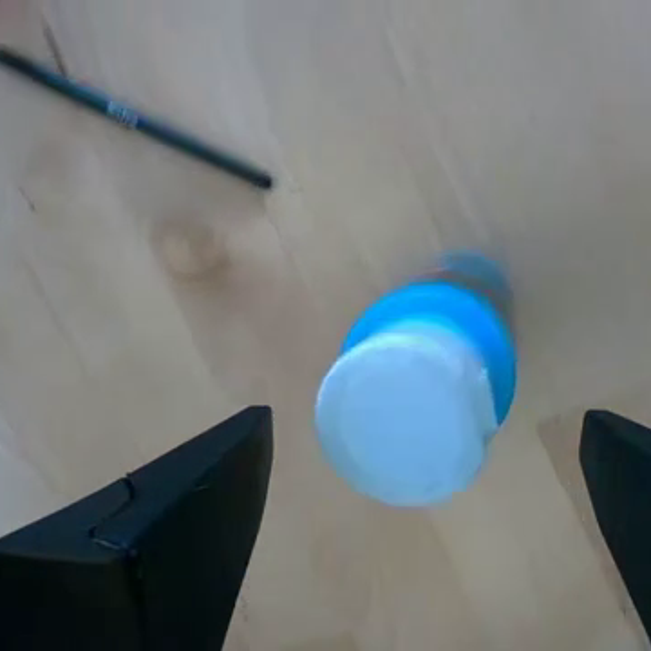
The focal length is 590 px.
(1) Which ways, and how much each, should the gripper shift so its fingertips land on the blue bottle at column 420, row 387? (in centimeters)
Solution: left: 0.3 / up: 1.8 / back: 1.7
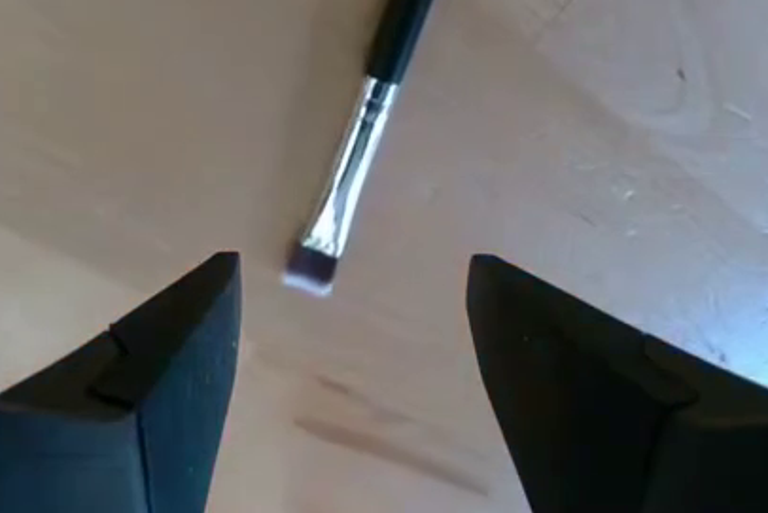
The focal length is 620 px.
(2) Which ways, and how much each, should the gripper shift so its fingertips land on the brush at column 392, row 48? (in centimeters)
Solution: right: 0.6 / up: 3.7 / forward: 2.2
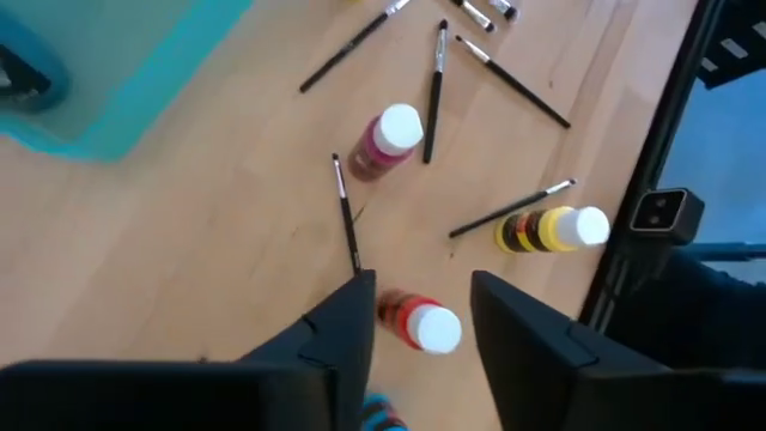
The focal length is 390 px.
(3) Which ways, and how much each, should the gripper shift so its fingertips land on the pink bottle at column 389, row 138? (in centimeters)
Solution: left: 0.9 / up: 2.3 / forward: 13.3
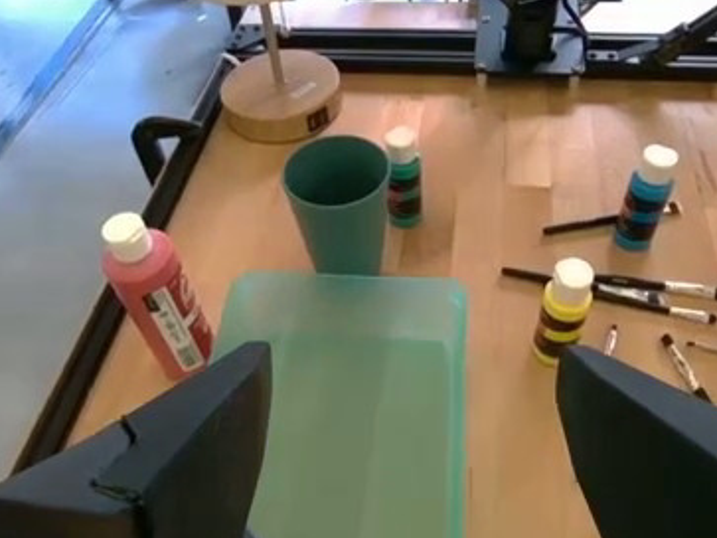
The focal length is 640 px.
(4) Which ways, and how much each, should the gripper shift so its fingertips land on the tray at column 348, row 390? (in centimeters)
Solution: left: 1.6 / down: 21.9 / forward: 35.1
